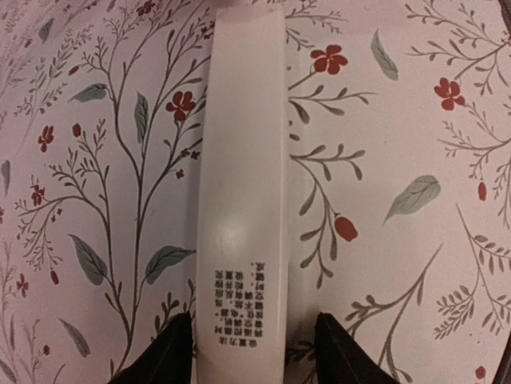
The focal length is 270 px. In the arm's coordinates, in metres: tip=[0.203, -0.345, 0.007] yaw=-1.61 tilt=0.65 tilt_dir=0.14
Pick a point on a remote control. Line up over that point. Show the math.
Remote control: pixel (243, 160)
Going straight down, the gripper lands at: (254, 326)
Offset right in the image: about 0.000 m
Offset up in the image: about 0.057 m
Image right, in the arm's axes = (cos(yaw), sin(yaw)) = (cos(-1.61), sin(-1.61)) = (-0.039, -0.999)
Image up, in the arm's axes = (-sin(yaw), cos(yaw)) = (0.999, -0.039)
Move = offset right * image right + offset up * image up = 0.000 * (-0.039, -0.999) + 0.057 * (0.999, -0.039) = (0.057, -0.002) m
New position = tip + move = (0.203, -0.345) + (0.057, -0.002) = (0.260, -0.347) m
Length of the move = sqrt(0.057^2 + (-0.002)^2) = 0.057 m
Lined up to begin with (within 0.02 m)? 0.057 >= 0.02, so no
